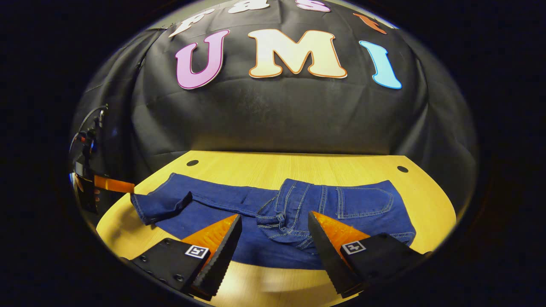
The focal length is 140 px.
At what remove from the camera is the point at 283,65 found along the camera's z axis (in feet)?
1.270

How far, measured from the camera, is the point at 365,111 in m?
0.421

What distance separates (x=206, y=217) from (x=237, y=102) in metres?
0.449

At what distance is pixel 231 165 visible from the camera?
50.3 centimetres

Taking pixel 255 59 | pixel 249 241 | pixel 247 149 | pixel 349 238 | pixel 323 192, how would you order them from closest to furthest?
pixel 349 238 < pixel 249 241 < pixel 323 192 < pixel 255 59 < pixel 247 149

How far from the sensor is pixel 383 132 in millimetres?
443

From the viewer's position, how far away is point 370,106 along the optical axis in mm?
407

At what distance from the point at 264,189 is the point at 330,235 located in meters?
0.274

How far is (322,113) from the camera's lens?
461mm

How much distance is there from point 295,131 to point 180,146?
23.32 inches

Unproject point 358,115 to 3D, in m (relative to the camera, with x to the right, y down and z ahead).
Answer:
(0.335, -0.184, 0.436)

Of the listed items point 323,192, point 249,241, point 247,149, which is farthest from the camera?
point 247,149

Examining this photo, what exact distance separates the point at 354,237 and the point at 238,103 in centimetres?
53.8

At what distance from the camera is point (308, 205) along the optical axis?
0.794ft

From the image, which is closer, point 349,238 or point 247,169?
point 349,238

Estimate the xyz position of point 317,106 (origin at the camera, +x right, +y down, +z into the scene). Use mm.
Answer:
(160, -208, 451)

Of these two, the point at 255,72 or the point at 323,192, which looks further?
the point at 255,72

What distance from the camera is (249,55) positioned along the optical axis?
1.204 ft

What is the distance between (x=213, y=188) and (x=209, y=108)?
368 millimetres

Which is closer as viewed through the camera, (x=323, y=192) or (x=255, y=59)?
(x=323, y=192)

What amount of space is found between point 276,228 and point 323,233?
0.146 meters

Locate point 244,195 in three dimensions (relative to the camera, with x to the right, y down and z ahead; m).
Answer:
(-0.074, 0.113, 0.329)

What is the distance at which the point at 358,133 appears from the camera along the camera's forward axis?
0.472 meters
